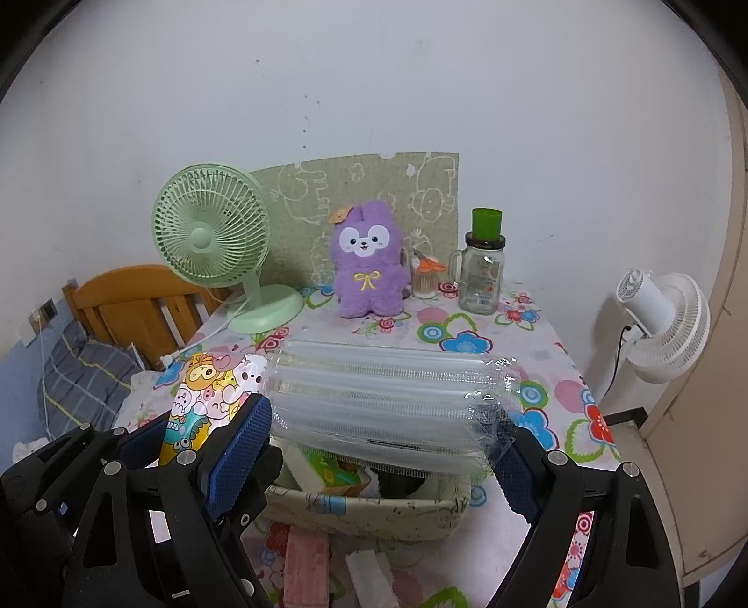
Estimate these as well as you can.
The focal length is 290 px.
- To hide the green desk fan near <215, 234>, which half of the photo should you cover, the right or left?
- Left
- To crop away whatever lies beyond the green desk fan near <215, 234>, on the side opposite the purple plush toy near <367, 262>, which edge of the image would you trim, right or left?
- Left
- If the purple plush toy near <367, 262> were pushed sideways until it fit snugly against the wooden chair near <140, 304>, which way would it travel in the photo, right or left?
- Left
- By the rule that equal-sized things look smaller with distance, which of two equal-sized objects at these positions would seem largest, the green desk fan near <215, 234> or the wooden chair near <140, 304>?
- The green desk fan
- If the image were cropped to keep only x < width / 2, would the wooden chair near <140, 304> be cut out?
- No
